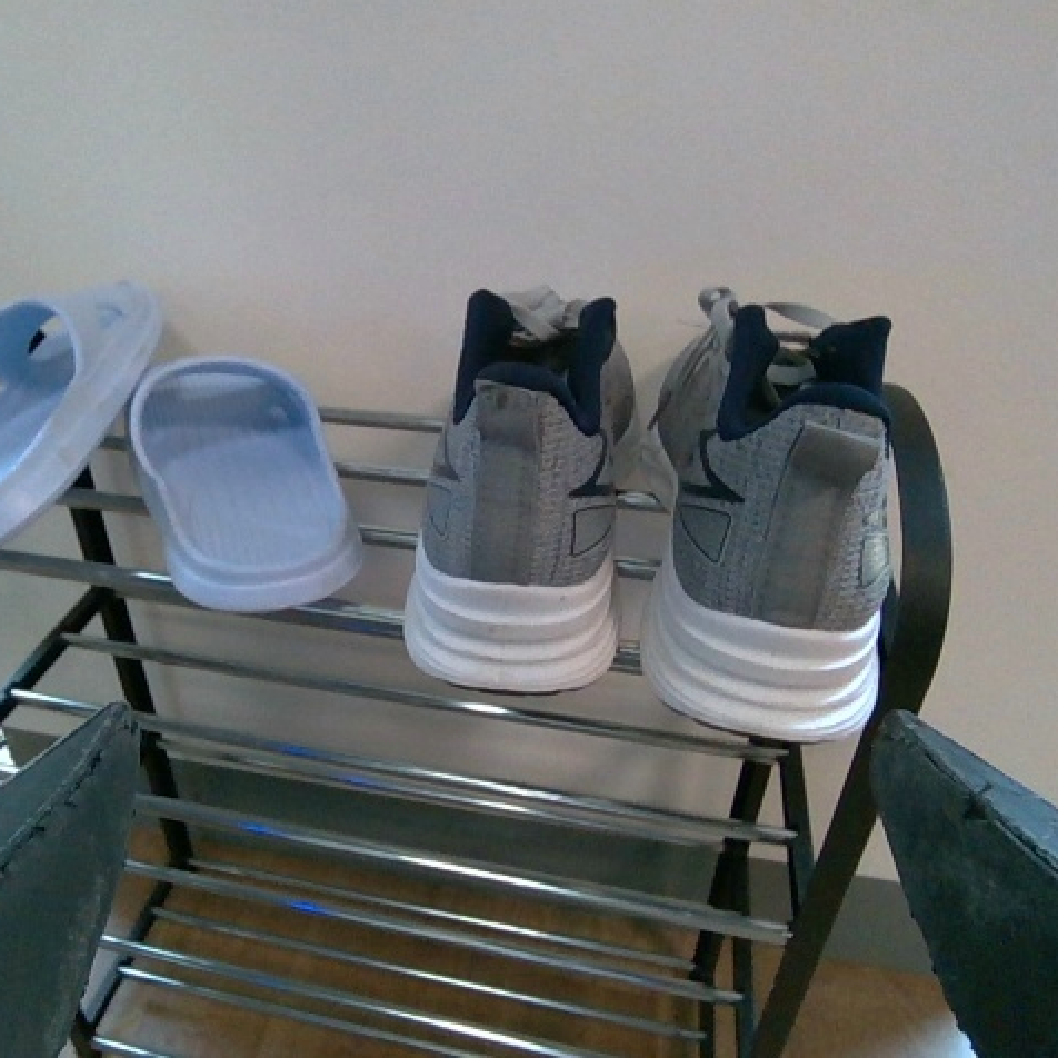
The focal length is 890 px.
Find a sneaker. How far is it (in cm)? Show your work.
Pixel: (767, 441)
Edge pixels: (674, 515), (885, 515)
Size in the image = 885 - 674 = 211 px
Real size ≈ 6.8 cm
Depth = focal length × real size / size in the image = 890 × 6.8 / 211 = 28.7 cm
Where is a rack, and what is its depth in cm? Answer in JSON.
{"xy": [396, 901], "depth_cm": 82.8}
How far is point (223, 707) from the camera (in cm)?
77.2
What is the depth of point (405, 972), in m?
0.790
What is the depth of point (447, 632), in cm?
34.1
